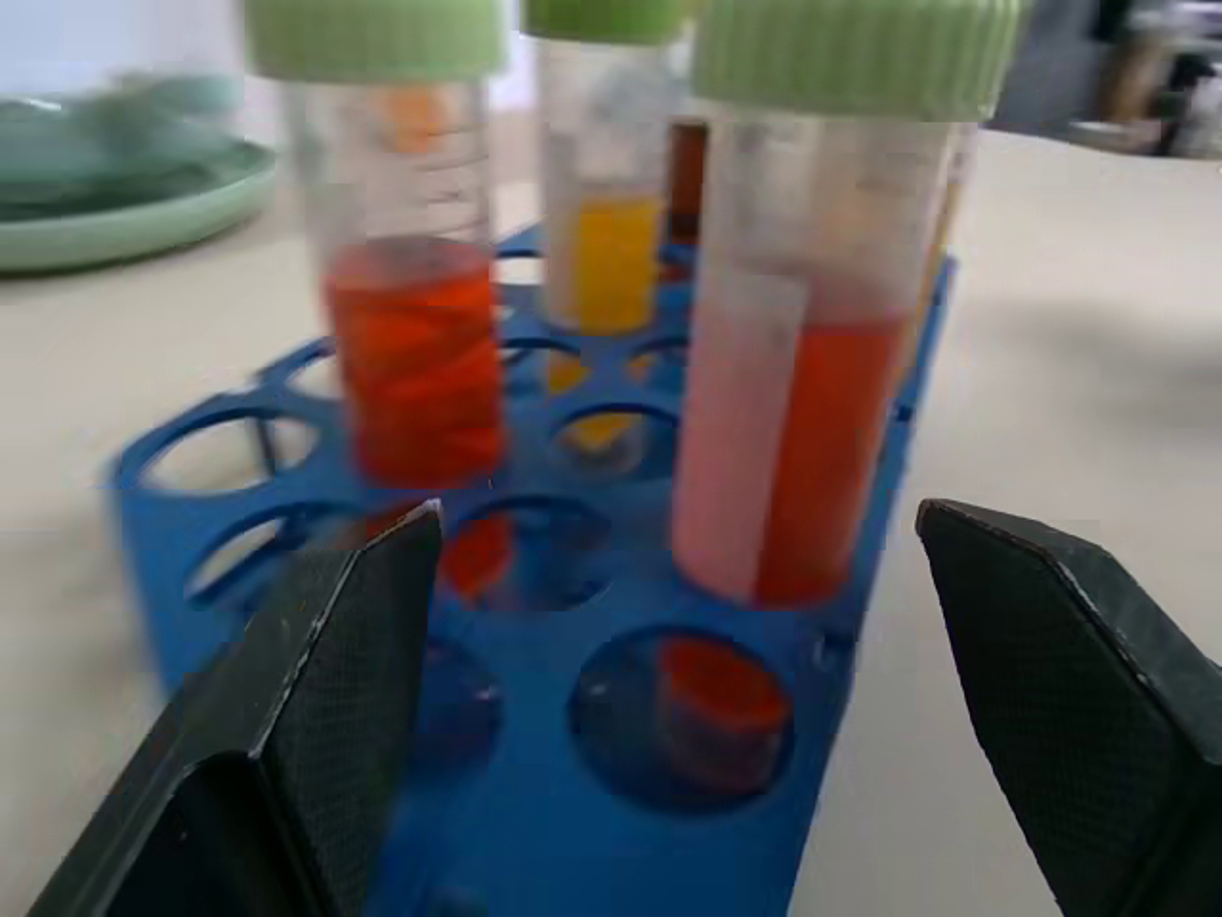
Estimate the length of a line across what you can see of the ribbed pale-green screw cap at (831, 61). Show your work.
Physical span ~ 3.4 cm
Opposite edges: (695, 61), (1009, 61)
Apparent span = 1009 - 695 = 314 px
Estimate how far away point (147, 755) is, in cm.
5.6
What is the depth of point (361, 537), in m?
0.081
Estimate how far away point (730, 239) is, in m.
0.091
